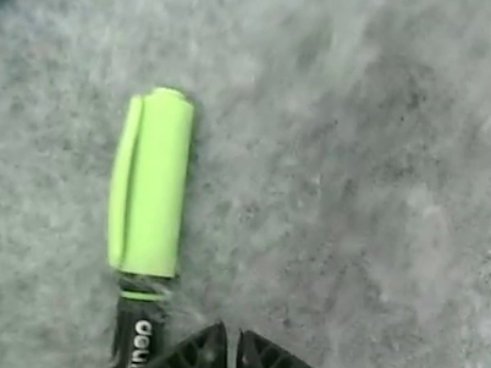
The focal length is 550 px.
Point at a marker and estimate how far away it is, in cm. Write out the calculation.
Location: (154, 148)
Edge pixels: (108, 235), (177, 243)
Span in the image = √((177 - 108)² + (243 - 235)²) = 69 px
Actual span ≈ 1.5 cm
Depth = focal length × actual span / span in the image = 550 × 1.5 / 69 = 12.0 cm
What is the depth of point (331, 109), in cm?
13.8
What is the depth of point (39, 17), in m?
0.120
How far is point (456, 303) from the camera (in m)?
0.148
